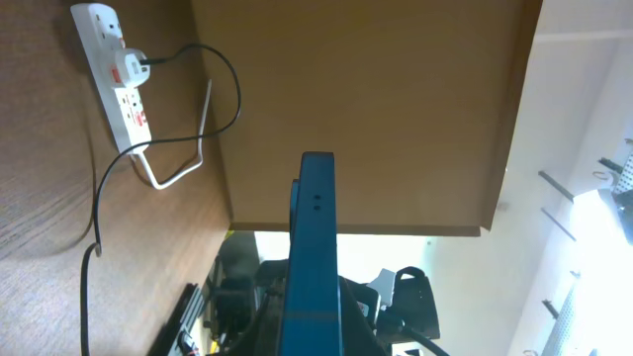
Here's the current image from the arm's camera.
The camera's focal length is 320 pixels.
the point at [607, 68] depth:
1.824 m
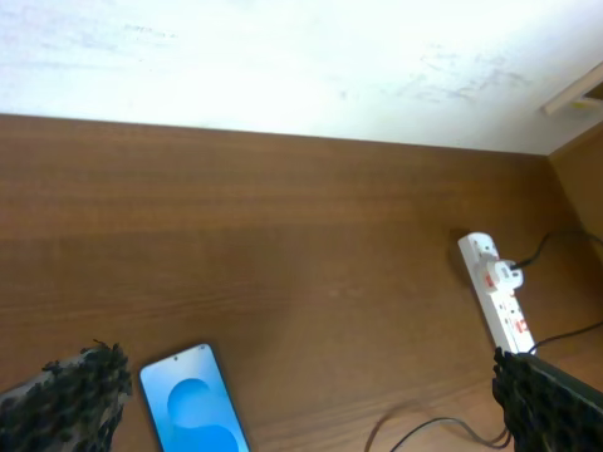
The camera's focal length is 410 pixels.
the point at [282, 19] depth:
0.427 m
